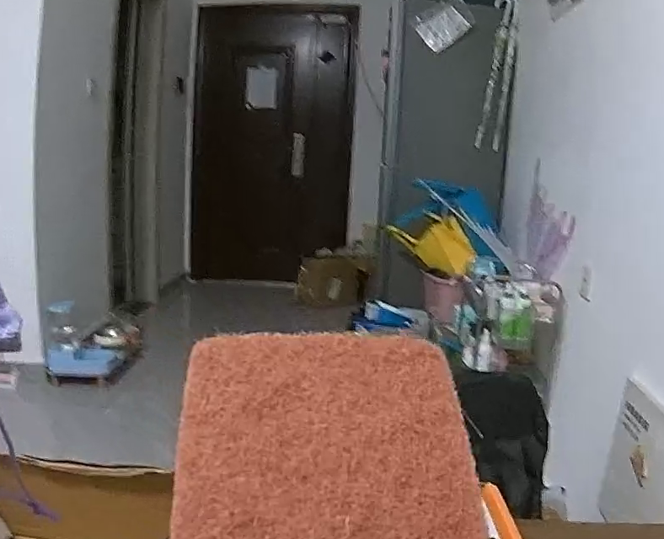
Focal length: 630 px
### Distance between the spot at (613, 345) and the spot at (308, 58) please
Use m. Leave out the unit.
3.62

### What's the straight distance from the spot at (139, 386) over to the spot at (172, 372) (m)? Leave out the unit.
0.21

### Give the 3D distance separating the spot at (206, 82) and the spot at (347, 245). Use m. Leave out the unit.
1.64

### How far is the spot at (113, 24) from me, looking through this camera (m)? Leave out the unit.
3.06

